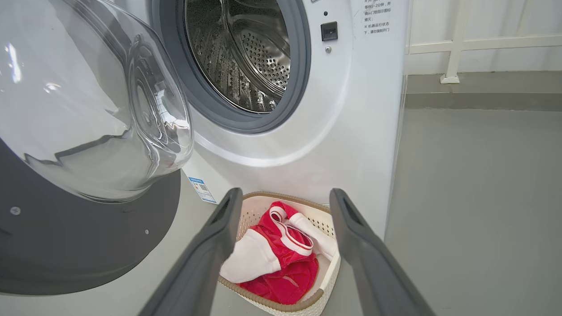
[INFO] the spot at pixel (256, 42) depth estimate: 0.683 metres.
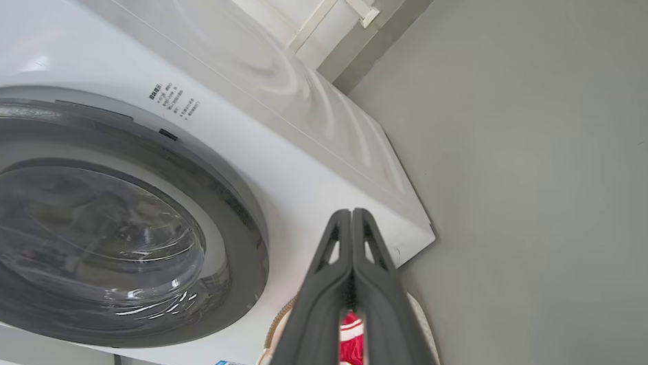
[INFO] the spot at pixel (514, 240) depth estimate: 0.486 metres.
